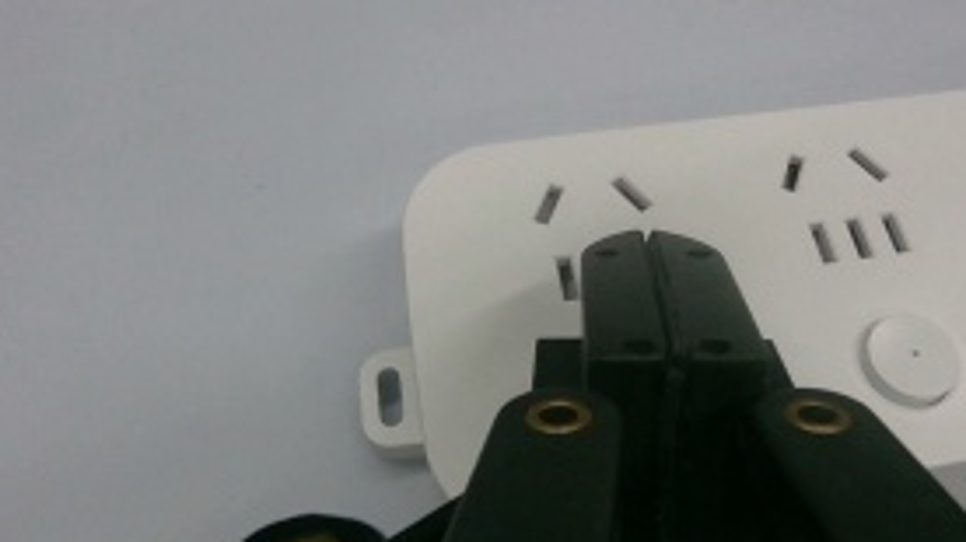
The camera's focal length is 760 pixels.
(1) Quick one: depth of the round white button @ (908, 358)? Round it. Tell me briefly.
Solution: The depth is 11 centimeters.
